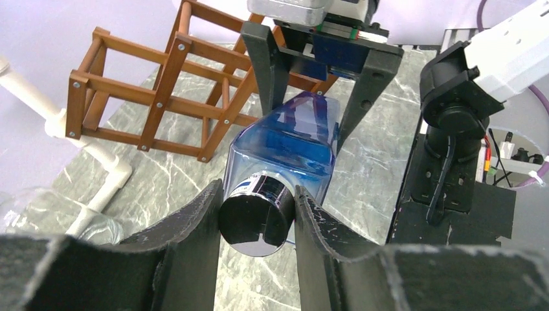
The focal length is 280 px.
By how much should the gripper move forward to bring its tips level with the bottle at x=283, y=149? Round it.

0.03 m

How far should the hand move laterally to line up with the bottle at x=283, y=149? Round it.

0.01 m right

